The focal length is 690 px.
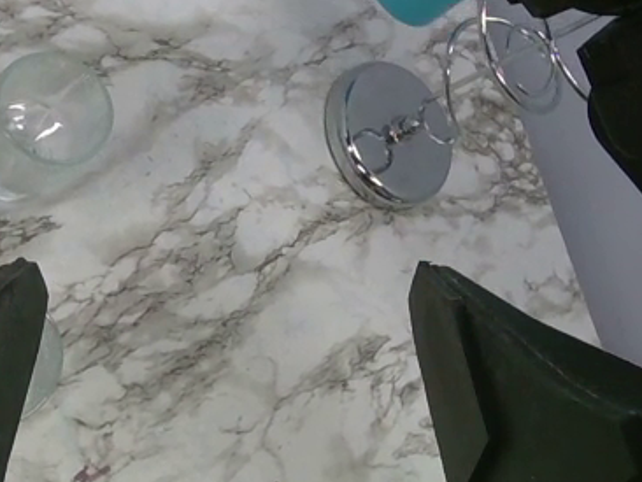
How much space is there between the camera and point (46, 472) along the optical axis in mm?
440

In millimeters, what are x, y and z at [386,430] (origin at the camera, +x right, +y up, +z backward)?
(55, -162, -612)

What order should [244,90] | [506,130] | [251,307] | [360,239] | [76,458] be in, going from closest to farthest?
[76,458]
[251,307]
[244,90]
[360,239]
[506,130]

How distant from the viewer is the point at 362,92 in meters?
0.65

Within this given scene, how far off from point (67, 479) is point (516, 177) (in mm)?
563

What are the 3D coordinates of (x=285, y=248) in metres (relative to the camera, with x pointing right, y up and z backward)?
(-0.031, -0.005, -0.584)

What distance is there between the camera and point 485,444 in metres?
0.11

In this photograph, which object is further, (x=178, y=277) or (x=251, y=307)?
(x=251, y=307)

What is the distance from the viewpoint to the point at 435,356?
136 millimetres

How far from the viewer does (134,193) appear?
1.677ft

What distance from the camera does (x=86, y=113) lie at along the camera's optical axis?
0.38m

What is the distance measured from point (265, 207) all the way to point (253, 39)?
0.16 metres

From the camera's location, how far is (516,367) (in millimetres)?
96

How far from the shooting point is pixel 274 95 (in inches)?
23.94

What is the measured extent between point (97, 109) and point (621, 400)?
36.0 centimetres

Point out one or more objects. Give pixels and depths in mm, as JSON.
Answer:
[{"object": "table", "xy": [216, 290], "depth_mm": 538}, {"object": "rack", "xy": [390, 130], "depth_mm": 657}]

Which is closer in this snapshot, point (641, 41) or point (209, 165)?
point (641, 41)

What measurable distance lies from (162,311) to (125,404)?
0.233 feet
